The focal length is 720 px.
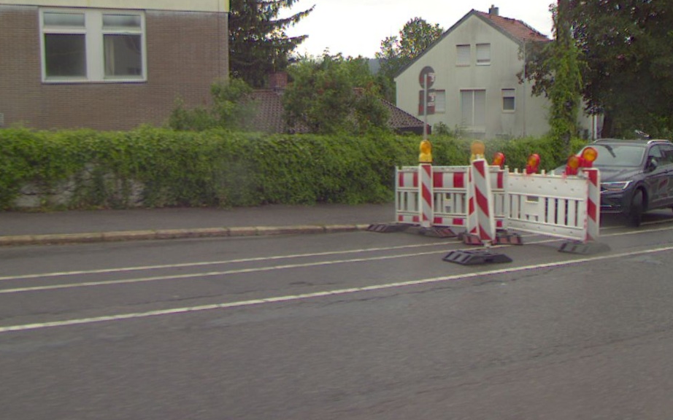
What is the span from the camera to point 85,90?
20.7m

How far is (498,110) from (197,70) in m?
26.5

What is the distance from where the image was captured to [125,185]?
12.6 m

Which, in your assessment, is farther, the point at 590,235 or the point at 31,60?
the point at 31,60

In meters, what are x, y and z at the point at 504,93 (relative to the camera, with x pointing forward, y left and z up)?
(44.87, -10.13, 6.90)

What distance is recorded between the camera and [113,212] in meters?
11.3

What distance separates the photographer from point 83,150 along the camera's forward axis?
11908mm

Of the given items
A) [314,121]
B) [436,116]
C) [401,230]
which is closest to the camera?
[401,230]

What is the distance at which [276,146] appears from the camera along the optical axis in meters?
14.3

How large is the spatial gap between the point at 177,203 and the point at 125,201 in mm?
934

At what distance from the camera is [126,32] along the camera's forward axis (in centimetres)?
2436

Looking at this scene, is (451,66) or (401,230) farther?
(451,66)

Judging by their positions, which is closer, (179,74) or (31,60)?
(31,60)

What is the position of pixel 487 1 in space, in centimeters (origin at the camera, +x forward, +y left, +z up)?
(4916, -1016, 1370)

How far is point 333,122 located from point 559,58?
8.03 m

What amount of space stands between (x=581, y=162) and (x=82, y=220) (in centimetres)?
736

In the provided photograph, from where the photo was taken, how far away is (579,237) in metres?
10.9

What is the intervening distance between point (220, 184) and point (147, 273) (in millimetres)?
2057

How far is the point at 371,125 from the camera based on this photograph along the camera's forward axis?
16.4 metres

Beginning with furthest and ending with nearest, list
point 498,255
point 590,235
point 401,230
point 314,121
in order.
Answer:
point 314,121 → point 401,230 → point 590,235 → point 498,255

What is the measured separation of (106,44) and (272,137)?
31.9ft

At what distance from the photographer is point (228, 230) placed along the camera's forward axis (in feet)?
36.4

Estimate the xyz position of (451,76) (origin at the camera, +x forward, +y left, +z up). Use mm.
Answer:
(46046, -7200, 8181)
